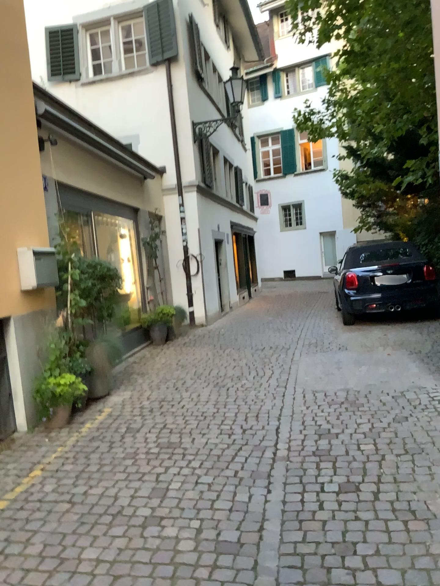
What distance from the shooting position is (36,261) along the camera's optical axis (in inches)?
172

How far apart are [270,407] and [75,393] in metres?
1.73

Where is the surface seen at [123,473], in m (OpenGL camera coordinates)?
(-0.62, -1.22, -3.19)

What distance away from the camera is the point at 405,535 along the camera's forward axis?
2.27 meters

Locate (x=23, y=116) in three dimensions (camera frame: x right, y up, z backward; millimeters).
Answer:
(-1746, 1514, -4363)

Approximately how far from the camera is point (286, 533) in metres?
2.38

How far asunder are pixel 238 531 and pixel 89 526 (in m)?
0.79

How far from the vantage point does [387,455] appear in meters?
3.13

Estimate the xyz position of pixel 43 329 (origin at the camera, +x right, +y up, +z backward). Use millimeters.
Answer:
(-1574, -387, -4395)

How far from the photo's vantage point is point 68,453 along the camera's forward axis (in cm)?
362

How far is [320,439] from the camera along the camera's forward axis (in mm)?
3520

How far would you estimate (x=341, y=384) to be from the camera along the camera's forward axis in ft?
16.0

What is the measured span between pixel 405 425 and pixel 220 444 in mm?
1366

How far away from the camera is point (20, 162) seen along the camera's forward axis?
433 cm

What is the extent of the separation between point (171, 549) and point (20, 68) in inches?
162

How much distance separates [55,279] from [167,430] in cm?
177

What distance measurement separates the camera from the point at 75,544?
2.42 m
